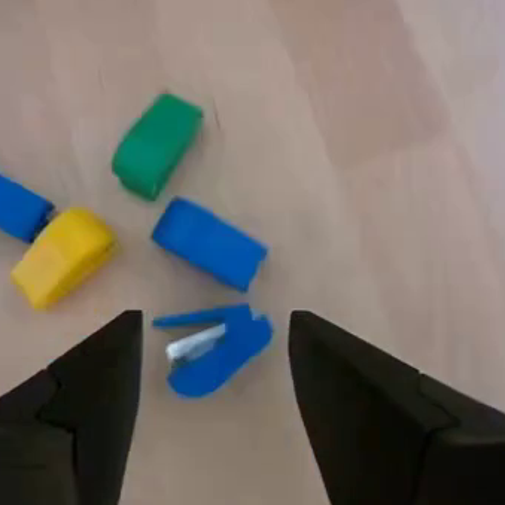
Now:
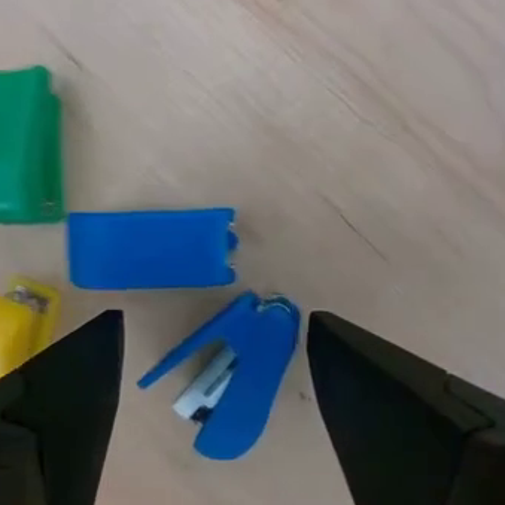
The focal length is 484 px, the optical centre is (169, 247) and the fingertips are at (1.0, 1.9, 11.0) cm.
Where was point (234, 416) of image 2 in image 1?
[208, 368]
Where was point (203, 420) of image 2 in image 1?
[180, 365]
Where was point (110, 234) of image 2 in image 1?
[193, 222]
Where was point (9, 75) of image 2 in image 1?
[180, 104]
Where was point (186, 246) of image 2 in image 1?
[233, 253]
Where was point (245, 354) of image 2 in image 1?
[230, 336]
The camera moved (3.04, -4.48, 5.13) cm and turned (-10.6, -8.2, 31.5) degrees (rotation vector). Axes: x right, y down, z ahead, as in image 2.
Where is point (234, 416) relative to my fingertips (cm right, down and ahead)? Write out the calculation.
In image 1: (208, 368)
Lens distortion: small
With the camera's turn undone = (208, 368) rotated by (10.6, 8.2, -31.5) degrees = (308, 226)
Shift in y = 226 - 416 = -190 px
Pixels from centre = 226 - 247 = -21 px
Depth = (focal length * move down - pixels from centre * move ahead) / shift = (484 * (-4.48) - (-21) * 5.13) / (-190) = (-2168.32 - (-107.73)) / (-190) = -2060.59 / (-190) = 10.8 cm
Right of the camera = (x - centre x) * depth / focal length = (234 - 169) * 10.8 / 484 = 1.5 cm
Down from the camera = (y - centre y) * depth / focal length = (416 - 247) * 10.8 / 484 = 3.8 cm
From the fingertips = (right, down, depth) - fingertips = (1.5, 3.8, 10.8) - (1.0, 1.9, 11.0) = (0.5, 1.9, -0.2) cm
Between the fingers? maybe
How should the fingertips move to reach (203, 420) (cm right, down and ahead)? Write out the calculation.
In image 1: (180, 365)
Lens distortion: small
With the camera's turn undone = (180, 365) rotated by (10.6, 8.2, -31.5) degrees = (282, 237)
Shift in y = 237 - 420 = -183 px
Pixels from centre = 237 - 247 = -10 px
Depth = (focal length * move down - pixels from centre * move ahead) / shift = (484 * (-4.48) - (-10) * 5.13) / (-183) = (-2168.32 - (-51.3)) / (-183) = -2117.02 / (-183) = 11.6 cm
Right of the camera = (x - centre x) * depth / focal length = (203 - 169) * 11.6 / 484 = 0.8 cm
Down from the camera = (y - centre y) * depth / focal length = (420 - 247) * 11.6 / 484 = 4.1 cm
From the fingertips = (right, down, depth) - fingertips = (0.8, 4.1, 11.6) - (1.0, 1.9, 11.0) = (-0.2, 2.2, 0.6) cm
Between the fingers? no
